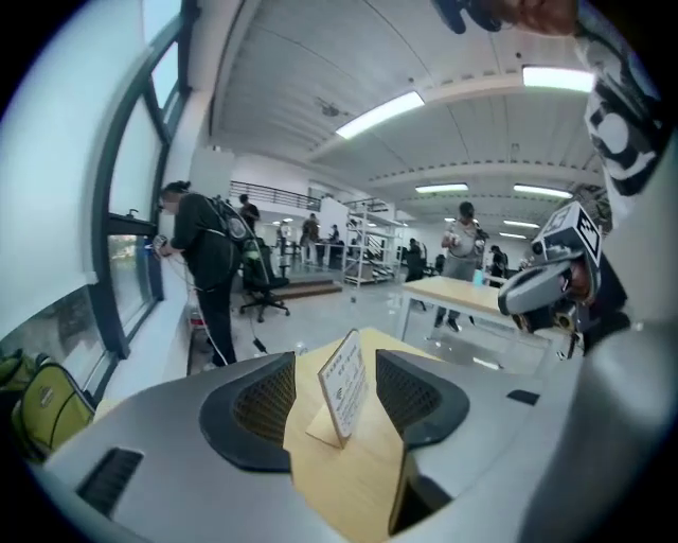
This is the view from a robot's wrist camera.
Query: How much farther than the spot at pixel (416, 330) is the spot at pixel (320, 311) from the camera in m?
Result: ~0.39 metres.
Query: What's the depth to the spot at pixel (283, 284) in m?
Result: ~1.98 metres.
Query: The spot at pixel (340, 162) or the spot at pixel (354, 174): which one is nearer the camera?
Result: The spot at pixel (340, 162).
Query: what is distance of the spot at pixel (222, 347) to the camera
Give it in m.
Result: ~0.90 metres.
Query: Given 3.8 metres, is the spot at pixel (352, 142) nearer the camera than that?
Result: Yes.
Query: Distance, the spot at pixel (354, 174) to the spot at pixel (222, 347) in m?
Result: ~4.33 metres.
